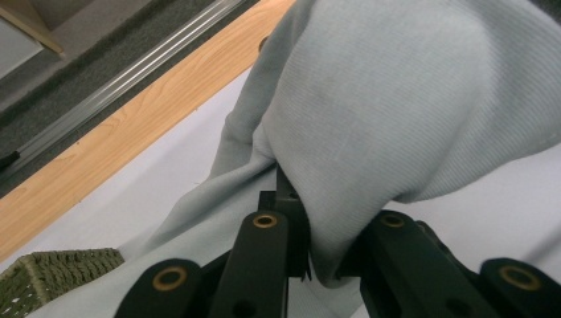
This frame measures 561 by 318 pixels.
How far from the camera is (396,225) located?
0.07 metres

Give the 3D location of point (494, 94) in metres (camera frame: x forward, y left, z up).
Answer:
(0.063, -0.047, 0.014)

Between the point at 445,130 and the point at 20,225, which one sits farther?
the point at 20,225

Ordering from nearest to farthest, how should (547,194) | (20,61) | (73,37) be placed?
(547,194), (20,61), (73,37)

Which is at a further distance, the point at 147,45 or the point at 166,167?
the point at 147,45

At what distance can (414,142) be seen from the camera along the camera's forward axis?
6.6 centimetres

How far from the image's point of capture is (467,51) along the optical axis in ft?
0.21

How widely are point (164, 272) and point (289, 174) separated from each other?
43 mm

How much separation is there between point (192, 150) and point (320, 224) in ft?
1.08

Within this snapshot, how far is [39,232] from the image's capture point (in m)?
0.39

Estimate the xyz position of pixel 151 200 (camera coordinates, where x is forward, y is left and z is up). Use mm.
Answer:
(370, 167, -53)

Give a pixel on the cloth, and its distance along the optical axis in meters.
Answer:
[397,100], 0.067 meters

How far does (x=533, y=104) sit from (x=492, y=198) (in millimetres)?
320

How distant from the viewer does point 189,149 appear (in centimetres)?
38.0

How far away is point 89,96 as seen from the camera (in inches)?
43.38

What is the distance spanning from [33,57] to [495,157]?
5.143 ft

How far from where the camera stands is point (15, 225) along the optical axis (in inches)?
15.69

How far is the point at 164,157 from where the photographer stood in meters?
0.38
